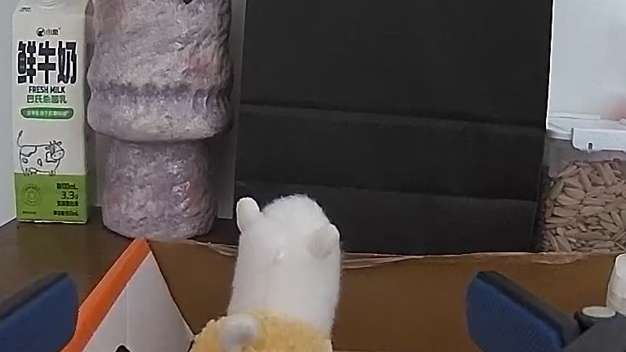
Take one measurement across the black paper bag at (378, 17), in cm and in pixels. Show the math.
Actual span: about 24.5 cm
Edges: (246, 10), (550, 28)
Span in the image = sqrt((550 - 246)^2 + (28 - 10)^2) = 305 px
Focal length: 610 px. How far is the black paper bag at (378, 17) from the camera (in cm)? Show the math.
Depth = focal length * actual span / span in the image = 610 * 24.5 / 305 = 49.0 cm
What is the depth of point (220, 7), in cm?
51.3
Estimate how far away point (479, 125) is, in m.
0.468
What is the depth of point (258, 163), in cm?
50.0
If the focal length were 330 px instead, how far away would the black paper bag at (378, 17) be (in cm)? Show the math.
Depth = focal length * actual span / span in the image = 330 * 24.5 / 305 = 26.5 cm
